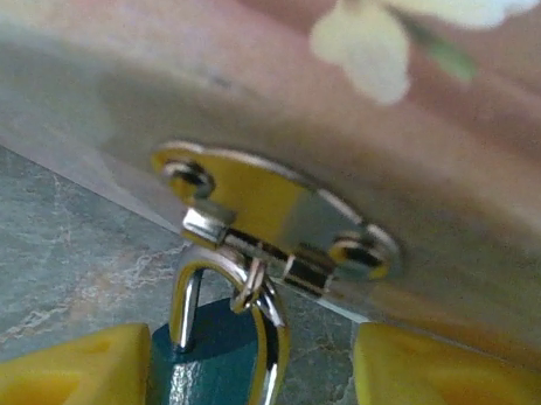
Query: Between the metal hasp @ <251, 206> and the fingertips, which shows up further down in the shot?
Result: the fingertips
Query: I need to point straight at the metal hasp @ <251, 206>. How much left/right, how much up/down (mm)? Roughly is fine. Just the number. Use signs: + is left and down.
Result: [0, -47]
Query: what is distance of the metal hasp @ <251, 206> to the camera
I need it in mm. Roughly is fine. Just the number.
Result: 51
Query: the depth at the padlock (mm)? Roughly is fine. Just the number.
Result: 77
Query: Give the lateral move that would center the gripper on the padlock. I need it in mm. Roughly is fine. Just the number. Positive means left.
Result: 6
